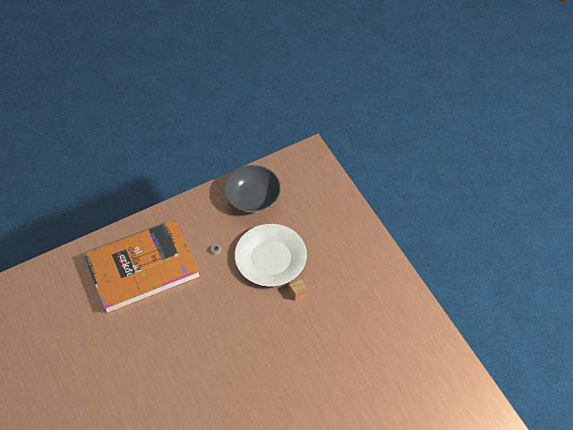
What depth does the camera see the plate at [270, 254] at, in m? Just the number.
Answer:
1.96
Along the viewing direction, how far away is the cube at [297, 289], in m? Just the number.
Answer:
1.89
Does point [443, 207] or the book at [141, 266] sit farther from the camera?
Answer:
point [443, 207]
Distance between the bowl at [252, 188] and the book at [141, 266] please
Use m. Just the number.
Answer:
0.32
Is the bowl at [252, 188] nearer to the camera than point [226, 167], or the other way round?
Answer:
bowl at [252, 188]
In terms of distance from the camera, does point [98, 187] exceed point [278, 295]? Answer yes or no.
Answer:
yes
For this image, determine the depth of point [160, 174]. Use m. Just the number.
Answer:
2.84
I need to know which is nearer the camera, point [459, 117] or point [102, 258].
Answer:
point [102, 258]
